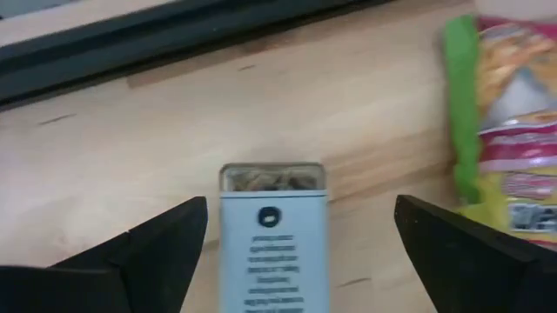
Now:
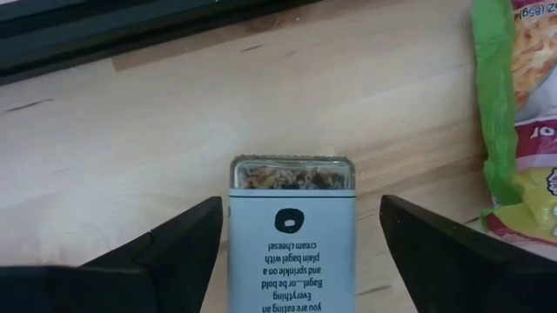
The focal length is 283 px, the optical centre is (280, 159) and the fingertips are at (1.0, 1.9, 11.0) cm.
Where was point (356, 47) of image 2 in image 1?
[339, 66]
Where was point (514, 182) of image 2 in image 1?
[477, 184]
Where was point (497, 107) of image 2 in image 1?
[464, 118]
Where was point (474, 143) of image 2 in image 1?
[443, 150]
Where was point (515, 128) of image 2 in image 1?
[480, 136]
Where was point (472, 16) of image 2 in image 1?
[445, 36]
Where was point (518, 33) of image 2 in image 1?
[481, 53]
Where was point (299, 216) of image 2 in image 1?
[278, 212]
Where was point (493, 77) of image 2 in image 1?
[461, 91]
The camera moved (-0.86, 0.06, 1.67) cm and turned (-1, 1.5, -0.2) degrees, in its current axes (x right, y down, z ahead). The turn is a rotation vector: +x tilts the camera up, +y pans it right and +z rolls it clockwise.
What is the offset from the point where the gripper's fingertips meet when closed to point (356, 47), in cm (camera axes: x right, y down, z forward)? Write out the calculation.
In image 1: (339, 66)
Lens distortion: small
With the camera's turn undone = (339, 66) rotated by (1, -1.5, 0.2) degrees = (332, 61)
Shift in x = 332 - 356 = -24 px
Pixels from centre = 332 - 280 = 52 px
Depth = (focal length * move right - pixels from centre * move ahead) / shift = (283 * (-0.86) - 52 * 1.67) / (-24) = (-243.38 - 86.84) / (-24) = -330.22 / (-24) = 13.8 cm
Right of the camera = (x - centre x) * depth / focal length = (356 - 280) * 13.8 / 283 = 3.7 cm
Down from the camera = (y - centre y) * depth / focal length = (47 - 159) * 13.8 / 283 = -5.5 cm
From the fingertips = (right, down, depth) - fingertips = (3.7, -5.5, 13.8) - (1.0, 1.9, 11.0) = (2.7, -7.4, 2.8) cm
If I closed now, would that point be between the fingertips? no
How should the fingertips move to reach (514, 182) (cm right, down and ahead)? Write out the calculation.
In image 1: (477, 184)
Lens distortion: small
With the camera's turn undone = (477, 184) rotated by (1, -1.5, 0.2) degrees = (466, 179)
Shift in x = 466 - 514 = -48 px
Pixels from centre = 466 - 280 = 186 px
Depth = (focal length * move right - pixels from centre * move ahead) / shift = (283 * (-0.86) - 186 * 1.67) / (-48) = (-243.38 - 310.62) / (-48) = -554 / (-48) = 11.5 cm
Right of the camera: about 9.7 cm
Down from the camera: about 0.9 cm
From the fingertips = (right, down, depth) - fingertips = (9.7, 0.9, 11.5) - (1.0, 1.9, 11.0) = (8.7, -1.0, 0.5) cm
If I closed now, would that point be between the fingertips? no
